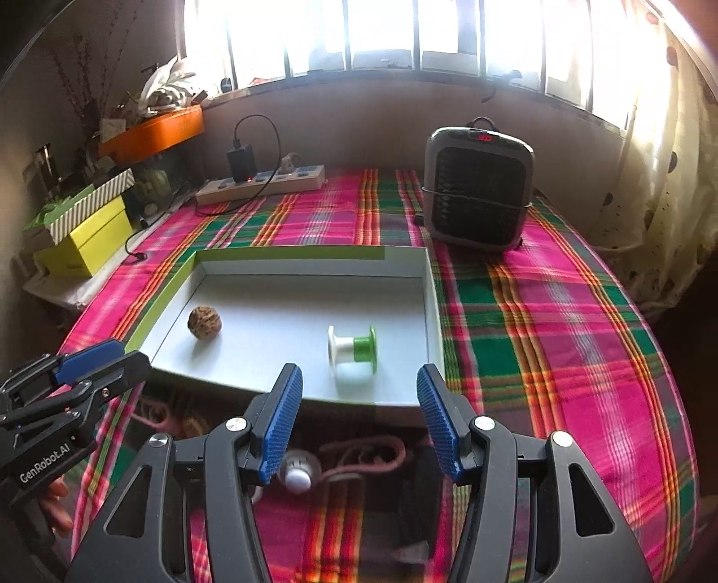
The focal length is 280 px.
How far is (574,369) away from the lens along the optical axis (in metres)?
0.17

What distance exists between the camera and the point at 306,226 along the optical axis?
13.63 inches

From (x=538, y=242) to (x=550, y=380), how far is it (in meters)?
0.22

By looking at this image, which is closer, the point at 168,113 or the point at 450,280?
the point at 450,280

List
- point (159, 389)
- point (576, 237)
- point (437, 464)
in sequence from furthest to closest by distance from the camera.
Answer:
point (576, 237) > point (159, 389) > point (437, 464)

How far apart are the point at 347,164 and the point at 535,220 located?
1.294 ft

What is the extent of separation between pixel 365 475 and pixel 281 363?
0.339 ft

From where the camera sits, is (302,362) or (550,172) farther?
(550,172)

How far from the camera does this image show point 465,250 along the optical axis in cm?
29.2

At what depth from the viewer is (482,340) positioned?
0.20 meters

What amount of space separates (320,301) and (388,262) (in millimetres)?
70

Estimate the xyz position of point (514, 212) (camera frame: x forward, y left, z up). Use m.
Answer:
(0.238, -0.160, 0.090)

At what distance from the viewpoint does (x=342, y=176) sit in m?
0.50

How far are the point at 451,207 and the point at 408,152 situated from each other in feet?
1.07

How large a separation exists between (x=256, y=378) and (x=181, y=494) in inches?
5.37

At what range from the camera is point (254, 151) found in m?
0.54

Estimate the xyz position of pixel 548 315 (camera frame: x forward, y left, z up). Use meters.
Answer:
(0.214, -0.180, -0.014)

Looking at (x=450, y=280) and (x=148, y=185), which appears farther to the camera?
(x=148, y=185)

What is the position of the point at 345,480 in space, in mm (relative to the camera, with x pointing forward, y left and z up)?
(136, 6, -105)

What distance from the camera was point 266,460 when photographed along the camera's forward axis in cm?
6.7

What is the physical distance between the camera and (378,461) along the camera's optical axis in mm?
131

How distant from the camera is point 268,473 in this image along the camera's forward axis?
0.214 ft

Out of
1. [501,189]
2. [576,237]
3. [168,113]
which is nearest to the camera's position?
[501,189]
